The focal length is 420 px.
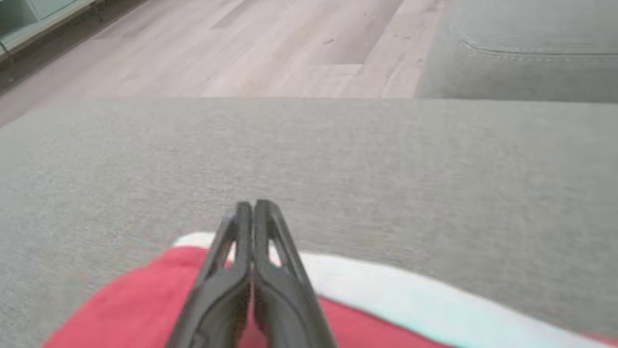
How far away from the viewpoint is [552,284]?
0.144m

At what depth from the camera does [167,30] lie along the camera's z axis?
171.2 centimetres

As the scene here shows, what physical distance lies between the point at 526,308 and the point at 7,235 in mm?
266

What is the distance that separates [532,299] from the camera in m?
0.141

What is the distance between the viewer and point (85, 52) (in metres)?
1.773

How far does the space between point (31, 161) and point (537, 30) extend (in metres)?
0.426

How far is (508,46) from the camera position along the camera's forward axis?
0.378m

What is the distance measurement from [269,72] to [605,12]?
923mm

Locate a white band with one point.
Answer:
(424,308)

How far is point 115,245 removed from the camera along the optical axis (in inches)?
7.91

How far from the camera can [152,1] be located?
7.102 ft

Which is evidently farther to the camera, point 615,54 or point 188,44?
point 188,44

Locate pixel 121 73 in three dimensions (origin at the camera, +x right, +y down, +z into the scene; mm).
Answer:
(-694, -376, 1473)

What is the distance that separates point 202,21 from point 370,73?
95.3 centimetres

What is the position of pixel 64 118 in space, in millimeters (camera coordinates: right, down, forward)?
(-226, -52, 361)

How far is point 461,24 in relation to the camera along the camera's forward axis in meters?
0.426

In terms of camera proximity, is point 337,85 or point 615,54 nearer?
point 615,54

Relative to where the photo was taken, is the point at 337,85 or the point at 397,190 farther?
the point at 337,85
